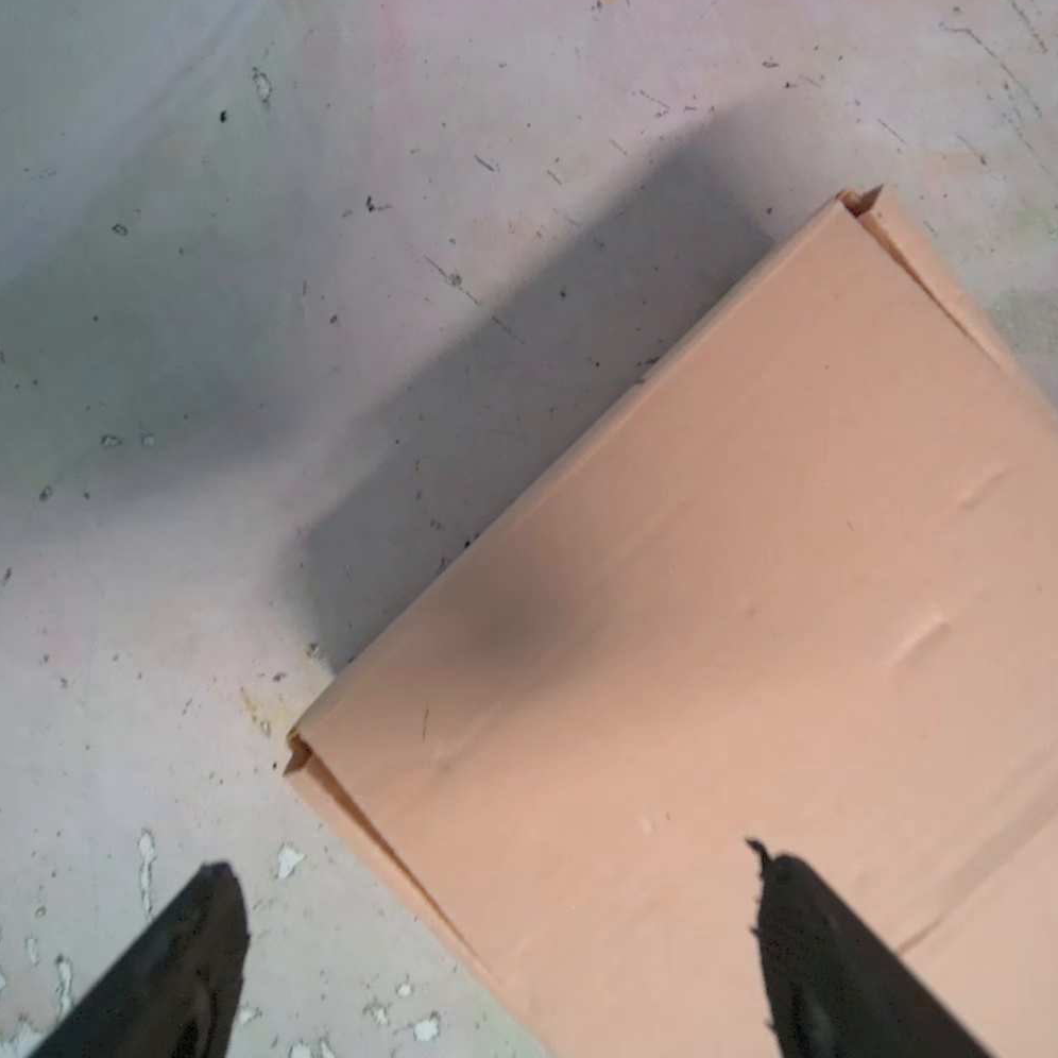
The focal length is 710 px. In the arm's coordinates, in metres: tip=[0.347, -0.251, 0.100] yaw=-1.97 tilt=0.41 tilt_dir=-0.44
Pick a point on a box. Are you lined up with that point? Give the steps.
Box: at (824, 621)
Going straight down, the gripper lands at: (497, 745)
Offset right in the image: about 0.059 m
Offset up in the image: about 0.022 m
Image right, in the arm's axes = (cos(yaw), sin(yaw)) = (cos(-1.97), sin(-1.97)) = (-0.389, -0.921)
Image up, in the arm's axes = (-sin(yaw), cos(yaw)) = (0.921, -0.389)
Move = offset right * image right + offset up * image up = 0.059 * (-0.389, -0.921) + 0.022 * (0.921, -0.389) = (-0.003, -0.063) m
New position = tip + move = (0.347, -0.251) + (-0.003, -0.063) = (0.344, -0.314) m
Distance to move = sqrt((-0.003)^2 + (-0.063)^2) = 0.063 m
Lined up (within 0.02 m)? 0.063 >= 0.02, so no
